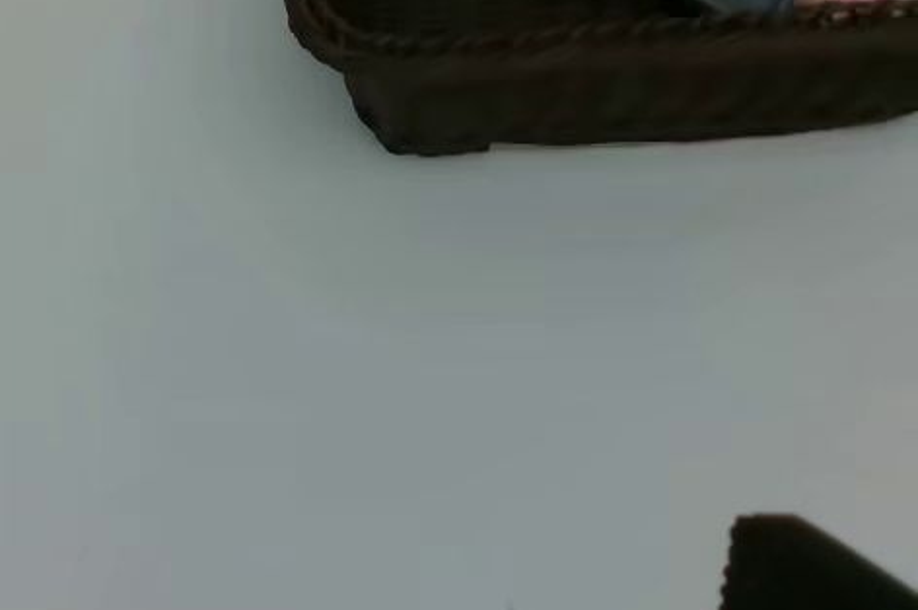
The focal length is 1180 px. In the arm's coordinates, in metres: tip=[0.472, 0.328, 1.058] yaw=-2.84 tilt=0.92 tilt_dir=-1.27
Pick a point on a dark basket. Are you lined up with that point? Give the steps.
Dark basket: pixel (588, 72)
Where the gripper would land, going straight down: below the image
Offset right in the image ≈ 0.101 m
Offset up in the image ≈ 0.242 m
Image right, in the arm's axes = (cos(yaw), sin(yaw)) = (cos(-2.84), sin(-2.84)) = (-0.955, -0.297)
Image up, in the arm's axes = (-sin(yaw), cos(yaw)) = (0.297, -0.955)
Move = offset right * image right + offset up * image up = 0.101 * (-0.955, -0.297) + 0.242 * (0.297, -0.955) = (-0.025, -0.261) m
Goal = tip + move = (0.472, 0.328) + (-0.025, -0.261) = (0.447, 0.067) m
Length of the move = sqrt((-0.025)^2 + (-0.261)^2) = 0.262 m
Lined up (within 0.02 m)? 0.262 >= 0.02, so no
